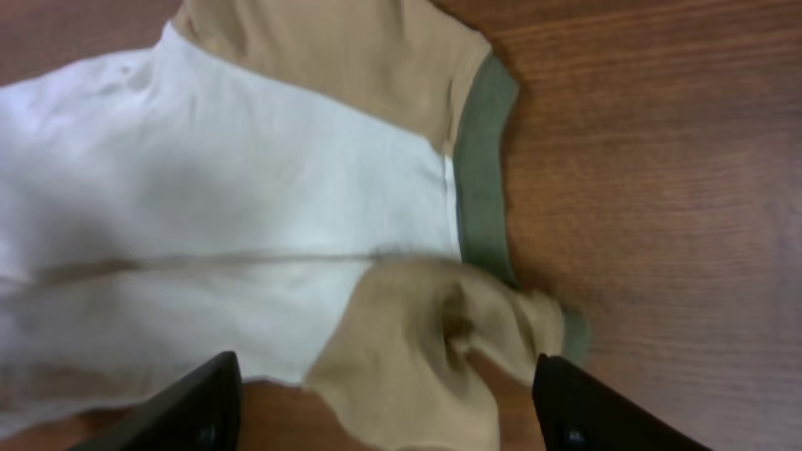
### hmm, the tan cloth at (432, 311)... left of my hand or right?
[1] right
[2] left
1

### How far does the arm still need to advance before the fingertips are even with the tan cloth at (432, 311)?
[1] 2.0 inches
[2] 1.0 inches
1

